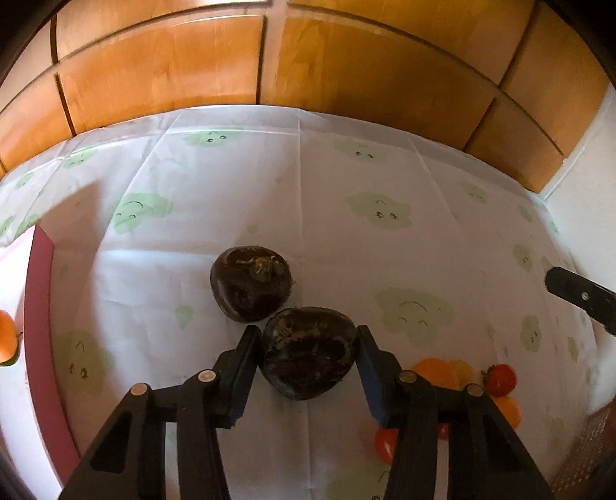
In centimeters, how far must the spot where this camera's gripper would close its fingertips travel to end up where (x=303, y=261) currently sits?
4.7

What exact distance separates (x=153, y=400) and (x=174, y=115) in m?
0.334

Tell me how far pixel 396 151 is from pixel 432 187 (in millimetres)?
69

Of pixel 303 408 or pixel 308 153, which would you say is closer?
pixel 303 408

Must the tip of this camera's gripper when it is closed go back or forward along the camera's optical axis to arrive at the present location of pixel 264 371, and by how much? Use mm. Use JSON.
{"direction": "back", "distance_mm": 29}

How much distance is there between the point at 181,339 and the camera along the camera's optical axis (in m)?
0.116

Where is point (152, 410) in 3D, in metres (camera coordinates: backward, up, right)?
(-0.057, -0.049, -0.052)

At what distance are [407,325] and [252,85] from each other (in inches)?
13.71

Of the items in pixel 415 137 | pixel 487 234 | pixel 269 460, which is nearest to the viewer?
pixel 269 460

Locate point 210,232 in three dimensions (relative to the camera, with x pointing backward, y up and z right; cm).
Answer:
(-15.4, 2.5, -6.6)

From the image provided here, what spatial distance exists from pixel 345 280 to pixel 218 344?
89mm

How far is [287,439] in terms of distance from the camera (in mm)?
100

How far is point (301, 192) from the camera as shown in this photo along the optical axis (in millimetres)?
190

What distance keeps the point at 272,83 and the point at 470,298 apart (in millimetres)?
356

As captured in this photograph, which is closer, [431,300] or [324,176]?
[431,300]

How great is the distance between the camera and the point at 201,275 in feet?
0.450

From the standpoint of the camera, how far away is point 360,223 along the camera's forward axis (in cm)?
18.6

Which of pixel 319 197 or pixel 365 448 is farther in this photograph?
pixel 319 197

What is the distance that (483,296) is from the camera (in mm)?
176

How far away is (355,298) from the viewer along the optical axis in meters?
0.151

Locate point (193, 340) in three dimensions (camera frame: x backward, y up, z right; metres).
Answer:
(-0.117, -0.040, -0.062)

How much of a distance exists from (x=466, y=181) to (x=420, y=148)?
3.33 inches

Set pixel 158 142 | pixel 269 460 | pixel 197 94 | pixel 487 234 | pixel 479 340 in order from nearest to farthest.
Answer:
pixel 269 460 < pixel 479 340 < pixel 158 142 < pixel 487 234 < pixel 197 94

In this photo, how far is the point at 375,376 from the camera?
3.06 inches

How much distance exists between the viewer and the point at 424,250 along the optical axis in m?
0.187

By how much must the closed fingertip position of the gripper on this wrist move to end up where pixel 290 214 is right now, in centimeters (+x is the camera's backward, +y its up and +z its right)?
(-4.5, 7.6, -1.2)

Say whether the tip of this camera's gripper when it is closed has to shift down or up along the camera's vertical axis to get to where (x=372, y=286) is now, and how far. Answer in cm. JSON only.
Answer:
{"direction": "up", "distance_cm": 2.2}
